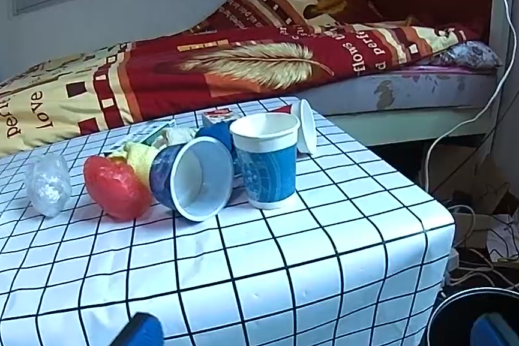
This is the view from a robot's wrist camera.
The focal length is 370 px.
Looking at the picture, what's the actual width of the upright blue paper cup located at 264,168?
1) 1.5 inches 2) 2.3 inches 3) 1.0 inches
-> 2
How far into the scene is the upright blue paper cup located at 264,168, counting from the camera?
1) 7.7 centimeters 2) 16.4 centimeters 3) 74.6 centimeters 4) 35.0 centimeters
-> 4
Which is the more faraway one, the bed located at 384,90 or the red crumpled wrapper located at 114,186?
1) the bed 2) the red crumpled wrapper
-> 1
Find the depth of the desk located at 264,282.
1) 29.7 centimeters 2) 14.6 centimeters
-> 1
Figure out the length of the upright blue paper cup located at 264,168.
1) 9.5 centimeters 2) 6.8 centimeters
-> 1
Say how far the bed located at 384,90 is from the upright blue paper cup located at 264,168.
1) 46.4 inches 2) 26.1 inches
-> 2
